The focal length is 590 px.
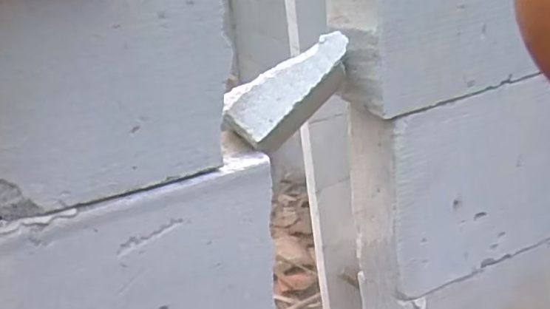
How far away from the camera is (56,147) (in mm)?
365

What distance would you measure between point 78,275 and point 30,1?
0.18 m

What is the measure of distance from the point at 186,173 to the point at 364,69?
0.18 metres

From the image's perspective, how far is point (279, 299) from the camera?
235.0 cm

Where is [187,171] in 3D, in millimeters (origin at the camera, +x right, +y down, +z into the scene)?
(-62, 12, 414)

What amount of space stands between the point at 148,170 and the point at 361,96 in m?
0.20

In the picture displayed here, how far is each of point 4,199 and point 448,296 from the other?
17.48 inches

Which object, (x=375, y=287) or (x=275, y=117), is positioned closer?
(x=275, y=117)

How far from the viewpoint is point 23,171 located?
36.1 centimetres

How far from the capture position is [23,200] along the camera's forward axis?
1.214 ft

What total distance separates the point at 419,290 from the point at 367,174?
132 millimetres

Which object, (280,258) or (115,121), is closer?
(115,121)

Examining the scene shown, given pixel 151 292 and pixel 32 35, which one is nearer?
pixel 32 35

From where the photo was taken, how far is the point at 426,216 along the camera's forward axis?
1.806 feet

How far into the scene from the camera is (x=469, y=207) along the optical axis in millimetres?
574

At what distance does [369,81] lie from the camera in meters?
0.49

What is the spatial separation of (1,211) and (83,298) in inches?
3.36

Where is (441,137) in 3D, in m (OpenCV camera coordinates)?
(0.149, -0.015, 0.525)

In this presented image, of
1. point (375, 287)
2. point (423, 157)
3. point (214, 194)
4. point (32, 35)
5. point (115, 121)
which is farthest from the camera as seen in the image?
point (375, 287)

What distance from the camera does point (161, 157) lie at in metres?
0.40

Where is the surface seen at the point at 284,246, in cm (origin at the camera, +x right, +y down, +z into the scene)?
(4.7, 43.1, 275.7)

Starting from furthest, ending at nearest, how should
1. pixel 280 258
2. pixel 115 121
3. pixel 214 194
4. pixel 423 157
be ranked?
pixel 280 258 → pixel 423 157 → pixel 214 194 → pixel 115 121

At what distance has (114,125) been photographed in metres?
0.38
